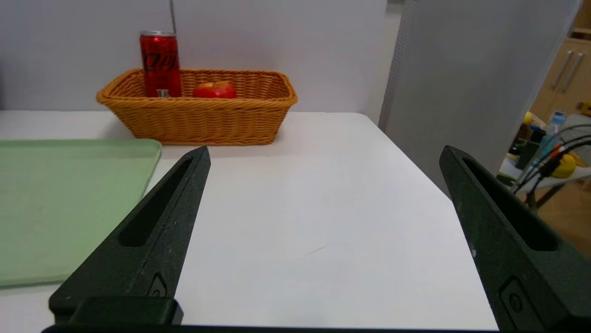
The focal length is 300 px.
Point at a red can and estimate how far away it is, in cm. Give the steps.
Position in the image: (159, 45)
Endpoints: (143, 65), (178, 62)
Size in the image = sqrt((178 - 143)**2 + (65 - 62)**2) = 35 px
True size ~ 5.2 cm
Distance = focal length * true size / size in the image = 300 * 5.2 / 35 = 44.6 cm
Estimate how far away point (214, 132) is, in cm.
47.7
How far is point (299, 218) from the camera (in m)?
0.35
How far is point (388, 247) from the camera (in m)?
0.32
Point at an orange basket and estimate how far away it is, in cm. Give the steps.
Position in the image: (181, 120)
Endpoints: (106, 106), (288, 108)
Size in the image = sqrt((288 - 106)**2 + (108 - 106)**2) = 182 px
True size ~ 25.3 cm
Distance = focal length * true size / size in the image = 300 * 25.3 / 182 = 41.7 cm
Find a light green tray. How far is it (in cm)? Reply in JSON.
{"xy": [75, 181], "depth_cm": 38.1}
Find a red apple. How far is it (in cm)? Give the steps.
Position in the image: (218, 89)
Endpoints: (194, 89), (235, 89)
Size in the image = 235 - 194 = 41 px
True size ~ 6.9 cm
Distance = focal length * true size / size in the image = 300 * 6.9 / 41 = 50.5 cm
